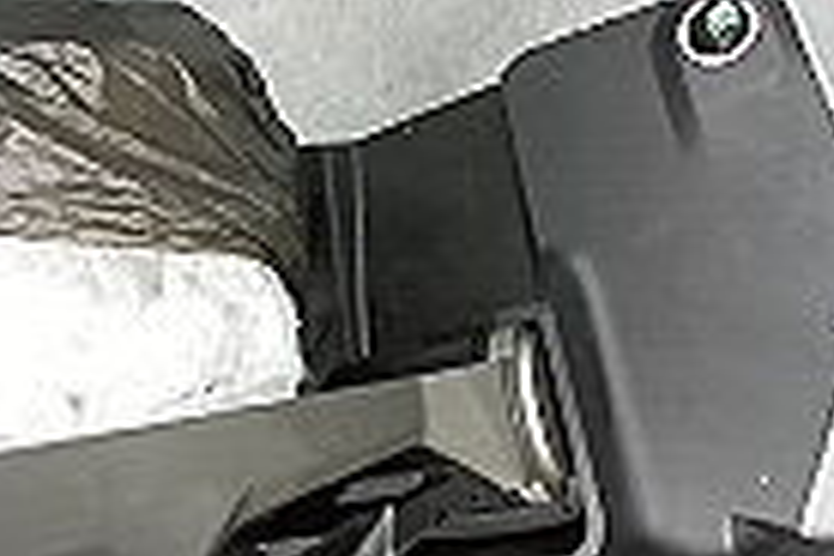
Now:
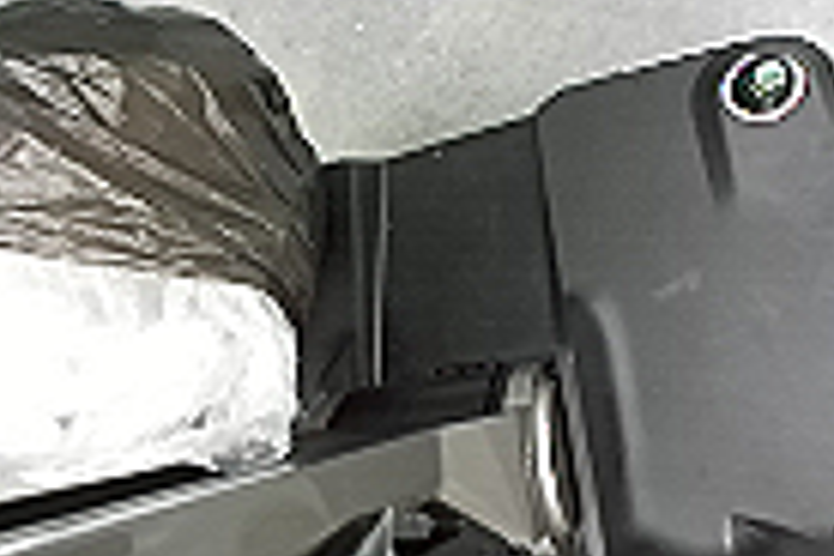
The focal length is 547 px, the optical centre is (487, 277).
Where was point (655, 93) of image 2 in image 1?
[615, 46]
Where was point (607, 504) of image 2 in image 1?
[601, 446]
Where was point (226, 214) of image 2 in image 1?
[217, 193]
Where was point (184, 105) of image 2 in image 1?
[164, 88]
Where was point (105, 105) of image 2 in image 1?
[88, 92]
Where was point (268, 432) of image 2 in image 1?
[274, 395]
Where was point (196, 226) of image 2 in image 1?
[190, 204]
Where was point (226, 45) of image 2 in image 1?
[197, 27]
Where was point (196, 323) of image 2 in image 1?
[196, 297]
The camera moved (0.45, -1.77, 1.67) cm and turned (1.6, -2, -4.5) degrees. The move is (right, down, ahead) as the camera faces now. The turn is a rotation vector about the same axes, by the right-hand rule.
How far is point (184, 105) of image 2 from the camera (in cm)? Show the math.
In image 1: (164, 88)
Lens distortion: small
Without the rotation = (164, 88) rotated by (-1.6, 2, 4.5) degrees = (207, 85)
Parallax in x = 207 - 184 = 23 px
Pixels from centre = 207 - 487 = -280 px
Depth = (focal length * move right - pixels from centre * move ahead) / parallax = (547 * 0.45 - (-280) * 1.67) / 23 = (246.15 - (-467.6)) / 23 = 713.75 / 23 = 31.0 cm
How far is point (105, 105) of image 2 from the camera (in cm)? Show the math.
In image 1: (88, 92)
Lens distortion: small
Without the rotation = (88, 92) rotated by (-1.6, 2, 4.5) degrees = (135, 84)
Parallax in x = 135 - 105 = 30 px
Pixels from centre = 135 - 487 = -352 px
Depth = (focal length * move right - pixels from centre * move ahead) / parallax = (547 * 0.45 - (-352) * 1.67) / 30 = (246.15 - (-587.84)) / 30 = 833.99 / 30 = 27.8 cm
